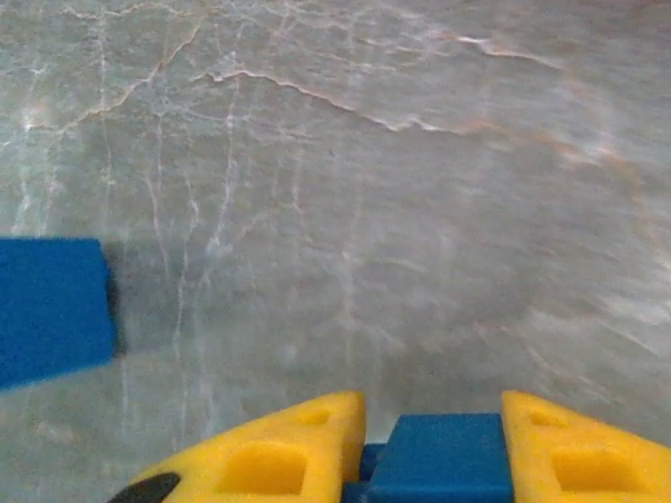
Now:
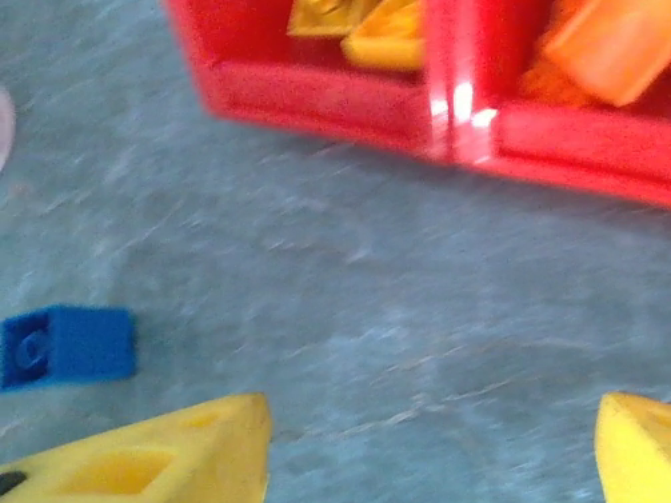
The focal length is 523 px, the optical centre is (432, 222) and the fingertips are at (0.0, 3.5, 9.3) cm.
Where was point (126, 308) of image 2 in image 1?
[92, 238]
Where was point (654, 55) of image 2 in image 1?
out of view
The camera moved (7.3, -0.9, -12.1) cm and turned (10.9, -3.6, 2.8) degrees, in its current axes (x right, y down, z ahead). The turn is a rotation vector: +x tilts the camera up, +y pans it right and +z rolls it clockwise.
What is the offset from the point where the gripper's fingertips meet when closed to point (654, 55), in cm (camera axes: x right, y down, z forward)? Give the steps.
Match in image 1: out of view, so can't triangulate
Depth by eye ≈ 16.1 cm
Right of the camera = (x - centre x) · depth / focal length = (654 - 432) · 16.1 / 523 = 6.8 cm
Down from the camera = (y - centre y) · depth / focal length = (55 - 222) · 16.1 / 523 = -5.1 cm
Offset = (right, down, depth) - fingertips = (6.8, -5.1, 16.1) - (0.0, 3.5, 9.3) = (6.8, -8.6, 6.8) cm
Would the fingertips close on that exact spot? no
